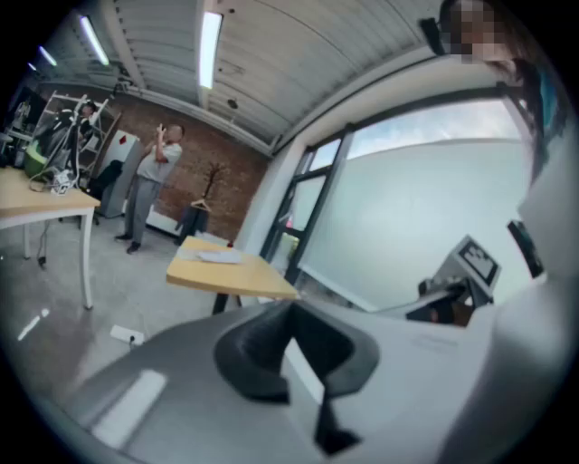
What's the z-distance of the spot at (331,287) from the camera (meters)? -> The spot at (331,287) sits about 1.12 m away.
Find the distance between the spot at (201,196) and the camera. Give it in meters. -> I'd say 2.56 m.
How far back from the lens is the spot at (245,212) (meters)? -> Roughly 3.08 m.
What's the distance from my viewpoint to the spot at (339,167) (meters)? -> I'd estimate 1.42 m.
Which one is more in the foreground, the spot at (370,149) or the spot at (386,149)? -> The spot at (386,149) sits closer.
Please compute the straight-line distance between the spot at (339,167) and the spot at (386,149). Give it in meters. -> My estimate is 0.54 m.
